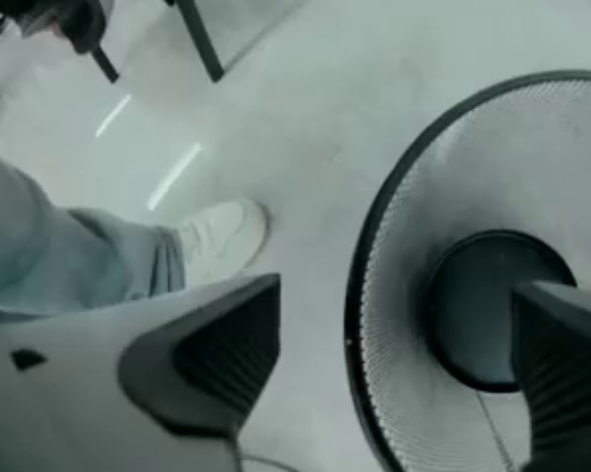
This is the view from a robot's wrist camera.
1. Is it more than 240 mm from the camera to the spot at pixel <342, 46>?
yes
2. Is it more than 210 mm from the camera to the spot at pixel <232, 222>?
yes
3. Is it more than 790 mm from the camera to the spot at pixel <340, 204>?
no
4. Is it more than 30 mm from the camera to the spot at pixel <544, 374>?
yes
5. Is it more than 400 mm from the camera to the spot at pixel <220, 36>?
yes
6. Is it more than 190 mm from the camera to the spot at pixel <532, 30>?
yes
